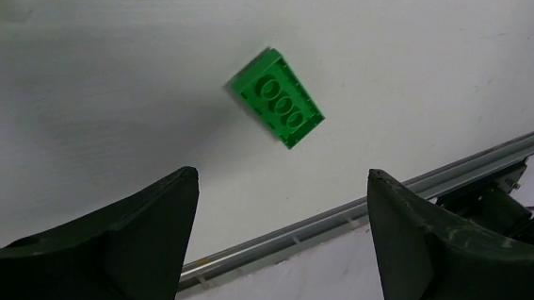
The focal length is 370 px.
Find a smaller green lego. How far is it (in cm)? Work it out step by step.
Pixel: (267, 84)
Endpoints: (258, 117), (298, 80)
Size in pixels = sqrt((298 - 258)^2 + (117 - 80)^2) = 54 px
Real size: about 3.2 cm
Distance from the camera = focal length * real size / size in pixels = 370 * 3.2 / 54 = 21.9 cm
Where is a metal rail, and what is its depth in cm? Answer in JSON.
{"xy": [268, 249], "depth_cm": 32.5}
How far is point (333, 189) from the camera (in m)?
0.321
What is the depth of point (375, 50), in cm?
24.7
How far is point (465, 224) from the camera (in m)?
0.090
